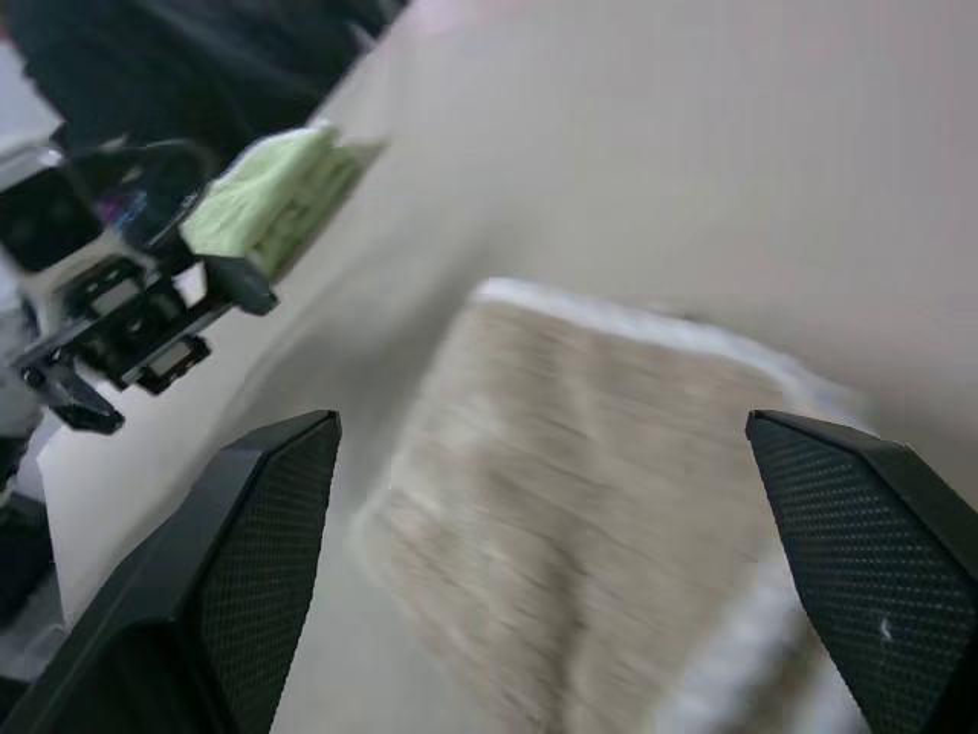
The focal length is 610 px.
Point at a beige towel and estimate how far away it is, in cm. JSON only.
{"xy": [572, 523], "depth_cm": 18.3}
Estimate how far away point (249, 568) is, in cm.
6.7
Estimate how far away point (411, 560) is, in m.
0.220
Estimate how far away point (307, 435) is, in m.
0.087
